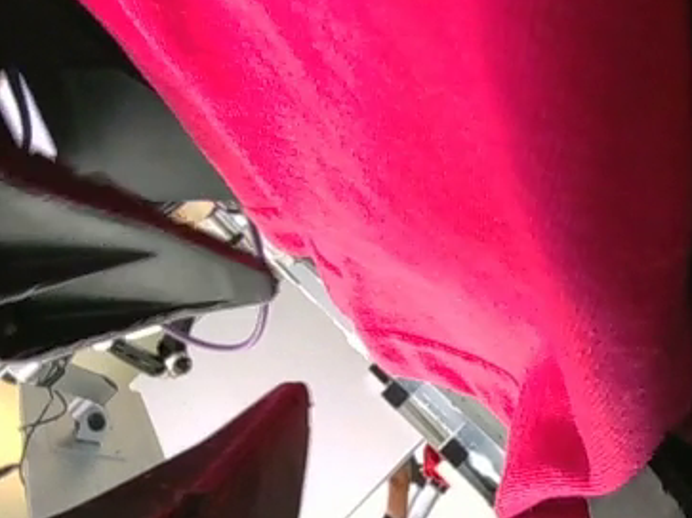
The estimated depth of the folded hem at (591, 486) from the camera is ten centimetres.
Comparing the spot at pixel (27, 164) with the spot at pixel (671, 259), the nearer to the camera is the spot at pixel (671, 259).
Of the spot at pixel (201, 263) and the spot at pixel (201, 397), the one in front from the camera's view is the spot at pixel (201, 263).
Measured from the camera, the spot at pixel (35, 6) is twenty-three centimetres away.
The range from the camera to the spot at pixel (79, 475) is one hundred three centimetres.
A string stretched from the spot at pixel (201, 263) to the folded hem at (591, 486) would measure fourteen centimetres.
